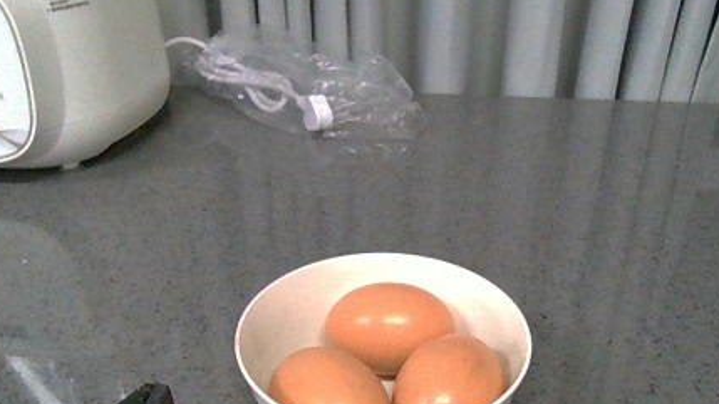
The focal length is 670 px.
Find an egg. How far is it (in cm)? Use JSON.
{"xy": [451, 378], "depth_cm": 25.2}
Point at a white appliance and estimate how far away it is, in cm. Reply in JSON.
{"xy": [4, 37], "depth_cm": 42.8}
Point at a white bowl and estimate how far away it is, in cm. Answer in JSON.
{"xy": [284, 319], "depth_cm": 29.7}
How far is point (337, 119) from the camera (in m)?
0.588
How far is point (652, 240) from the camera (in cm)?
43.9
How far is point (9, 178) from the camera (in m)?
0.501
